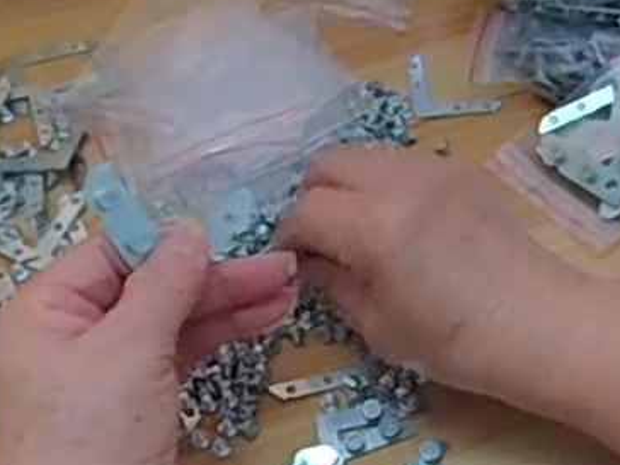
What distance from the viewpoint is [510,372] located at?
0.32 metres

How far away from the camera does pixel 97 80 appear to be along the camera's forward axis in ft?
1.61

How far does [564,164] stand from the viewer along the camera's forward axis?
43.0 centimetres

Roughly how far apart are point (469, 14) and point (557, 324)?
240 millimetres

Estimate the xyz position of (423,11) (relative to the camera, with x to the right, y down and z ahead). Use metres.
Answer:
(0.060, -0.117, 0.516)

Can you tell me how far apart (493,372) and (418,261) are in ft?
0.14

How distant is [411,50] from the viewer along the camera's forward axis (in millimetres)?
497

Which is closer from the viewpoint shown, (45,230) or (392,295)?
(392,295)

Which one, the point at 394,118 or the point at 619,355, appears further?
the point at 394,118

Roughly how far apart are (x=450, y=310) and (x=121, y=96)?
0.23 meters

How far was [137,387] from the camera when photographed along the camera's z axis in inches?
10.83

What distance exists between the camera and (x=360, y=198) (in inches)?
13.13

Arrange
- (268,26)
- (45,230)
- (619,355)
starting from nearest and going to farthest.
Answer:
(619,355), (45,230), (268,26)

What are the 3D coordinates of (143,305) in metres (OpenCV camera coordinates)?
(-0.047, 0.021, 0.291)

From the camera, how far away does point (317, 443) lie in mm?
363

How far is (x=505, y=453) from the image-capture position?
1.172 feet

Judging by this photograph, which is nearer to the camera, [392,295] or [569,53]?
[392,295]

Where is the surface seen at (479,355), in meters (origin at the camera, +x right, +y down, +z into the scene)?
(0.055, 0.040, 0.321)

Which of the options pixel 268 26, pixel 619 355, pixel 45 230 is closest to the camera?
pixel 619 355

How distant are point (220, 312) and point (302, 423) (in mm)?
65

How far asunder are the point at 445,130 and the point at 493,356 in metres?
0.17

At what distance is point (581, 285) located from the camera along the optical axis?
1.076 feet

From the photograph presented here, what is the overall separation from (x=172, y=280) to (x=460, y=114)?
211 millimetres
